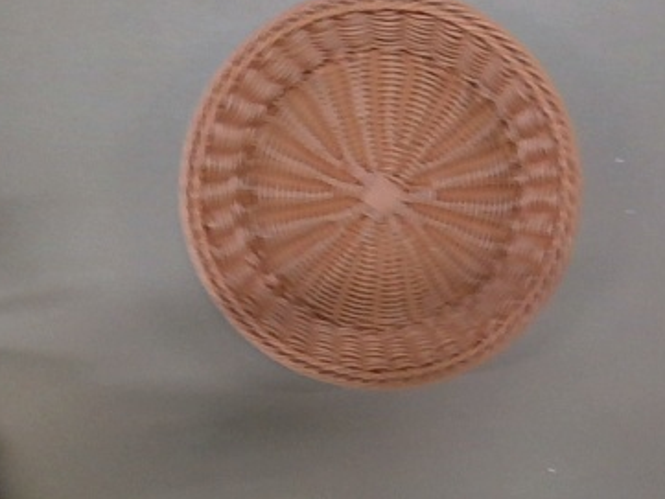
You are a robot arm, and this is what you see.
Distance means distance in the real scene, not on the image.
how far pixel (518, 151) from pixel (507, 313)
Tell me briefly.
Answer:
They're about 12.6 centimeters apart.
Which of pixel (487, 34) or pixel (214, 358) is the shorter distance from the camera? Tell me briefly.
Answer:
Pixel (487, 34) is in front.
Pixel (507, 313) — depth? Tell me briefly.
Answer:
Looks like 54.6 centimeters.
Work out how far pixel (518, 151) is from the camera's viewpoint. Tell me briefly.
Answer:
55.5 centimeters.
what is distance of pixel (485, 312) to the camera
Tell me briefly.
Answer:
Maybe 56.1 centimeters.
